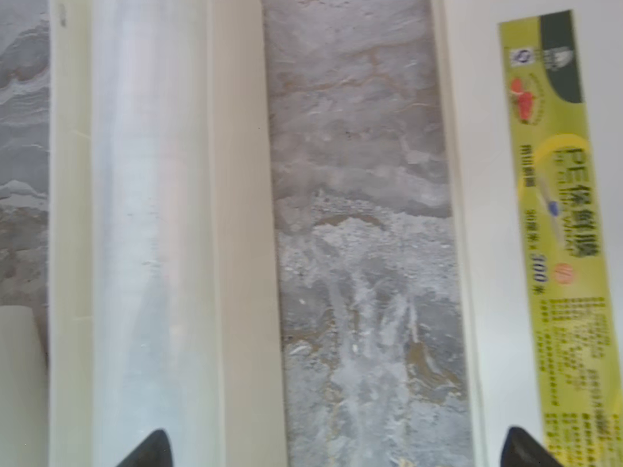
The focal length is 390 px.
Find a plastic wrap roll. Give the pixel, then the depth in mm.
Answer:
(151, 190), 170 mm

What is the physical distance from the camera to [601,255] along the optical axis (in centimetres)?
15.4

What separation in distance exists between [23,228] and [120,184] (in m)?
0.157

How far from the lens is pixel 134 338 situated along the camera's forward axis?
16.6 centimetres

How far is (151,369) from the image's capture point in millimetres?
163

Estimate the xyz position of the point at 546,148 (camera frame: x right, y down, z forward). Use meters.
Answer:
(0.105, -0.035, 0.164)

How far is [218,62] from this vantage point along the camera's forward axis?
7.25 inches

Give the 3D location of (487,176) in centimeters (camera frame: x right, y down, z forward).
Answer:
(8.1, -2.4, 17.0)

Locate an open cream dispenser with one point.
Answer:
(246,190)

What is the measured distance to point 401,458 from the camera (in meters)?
0.197

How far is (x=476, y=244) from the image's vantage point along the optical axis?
0.554ft

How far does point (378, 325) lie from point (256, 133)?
0.387ft

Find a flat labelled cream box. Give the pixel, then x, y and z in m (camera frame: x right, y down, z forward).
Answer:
(556, 190), at (0.108, -0.018, 0.162)

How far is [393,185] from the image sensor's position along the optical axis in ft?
0.690

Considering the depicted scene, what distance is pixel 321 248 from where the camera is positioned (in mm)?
219

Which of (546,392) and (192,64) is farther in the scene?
(192,64)

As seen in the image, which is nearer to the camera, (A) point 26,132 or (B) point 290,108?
(B) point 290,108

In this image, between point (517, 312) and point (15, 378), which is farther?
point (15, 378)

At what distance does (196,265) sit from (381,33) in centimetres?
15.9

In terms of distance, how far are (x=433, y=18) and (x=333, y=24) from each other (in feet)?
0.190
